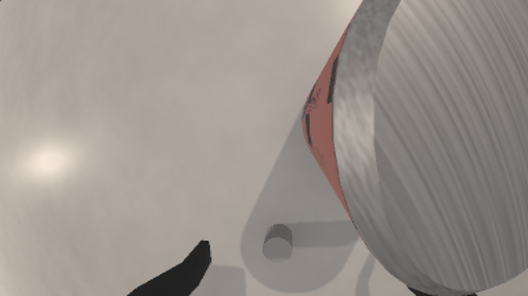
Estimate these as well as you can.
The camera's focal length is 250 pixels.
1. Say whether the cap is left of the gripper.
Yes.
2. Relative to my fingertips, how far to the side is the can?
Right 1.4 cm.
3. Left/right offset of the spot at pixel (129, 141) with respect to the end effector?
Left 12.2 cm.
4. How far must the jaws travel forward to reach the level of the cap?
0.7 cm.
